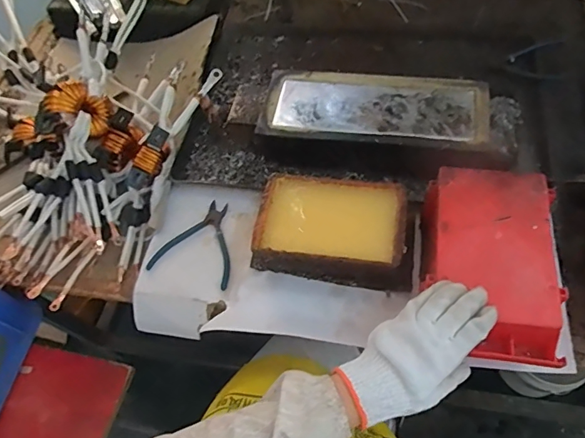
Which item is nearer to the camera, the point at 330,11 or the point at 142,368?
the point at 330,11

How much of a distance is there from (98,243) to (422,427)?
101.1cm

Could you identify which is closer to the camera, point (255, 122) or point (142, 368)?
point (255, 122)

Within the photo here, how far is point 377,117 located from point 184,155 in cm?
33.0

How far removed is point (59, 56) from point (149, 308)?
0.70 metres

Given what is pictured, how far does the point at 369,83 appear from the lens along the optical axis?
28.62 inches

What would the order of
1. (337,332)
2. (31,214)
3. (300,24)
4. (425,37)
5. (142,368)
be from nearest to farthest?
1. (337,332)
2. (31,214)
3. (425,37)
4. (300,24)
5. (142,368)

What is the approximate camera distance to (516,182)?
55.5cm

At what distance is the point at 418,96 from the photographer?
69.8 centimetres

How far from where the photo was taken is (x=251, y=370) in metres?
0.68

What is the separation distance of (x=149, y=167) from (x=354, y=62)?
42.8 centimetres

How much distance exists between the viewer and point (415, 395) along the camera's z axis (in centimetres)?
41.0

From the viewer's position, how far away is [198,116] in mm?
839

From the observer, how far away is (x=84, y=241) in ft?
2.37

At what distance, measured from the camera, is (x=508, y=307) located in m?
0.47

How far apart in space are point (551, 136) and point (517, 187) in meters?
0.23

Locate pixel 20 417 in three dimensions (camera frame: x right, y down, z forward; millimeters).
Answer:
(-400, 295, 699)

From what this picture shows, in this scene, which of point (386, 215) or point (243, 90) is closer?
point (386, 215)

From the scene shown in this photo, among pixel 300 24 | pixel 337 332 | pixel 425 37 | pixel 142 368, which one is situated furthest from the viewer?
pixel 142 368

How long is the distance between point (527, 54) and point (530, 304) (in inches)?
21.52

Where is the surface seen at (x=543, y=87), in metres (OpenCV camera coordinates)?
(0.435, -0.227, 0.762)

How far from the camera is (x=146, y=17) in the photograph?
3.187ft

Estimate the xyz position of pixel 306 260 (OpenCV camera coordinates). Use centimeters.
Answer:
(1.9, 5.5, 60.4)
